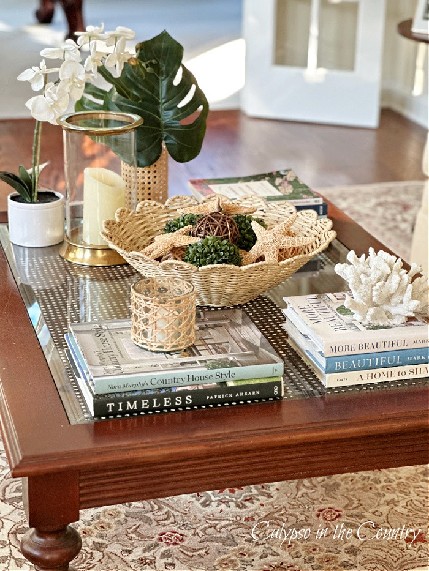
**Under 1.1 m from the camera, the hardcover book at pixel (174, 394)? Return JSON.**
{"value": false}

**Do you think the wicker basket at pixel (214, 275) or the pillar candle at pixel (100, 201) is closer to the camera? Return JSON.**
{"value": "wicker basket"}

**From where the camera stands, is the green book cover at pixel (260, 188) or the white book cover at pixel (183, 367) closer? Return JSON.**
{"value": "white book cover"}

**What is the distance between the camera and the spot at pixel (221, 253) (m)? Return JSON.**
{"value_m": 1.93}

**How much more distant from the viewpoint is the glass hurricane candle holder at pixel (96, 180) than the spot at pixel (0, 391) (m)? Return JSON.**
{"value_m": 0.42}

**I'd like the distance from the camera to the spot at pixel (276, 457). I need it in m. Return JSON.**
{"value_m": 1.70}

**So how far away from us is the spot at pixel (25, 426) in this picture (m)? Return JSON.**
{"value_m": 1.65}

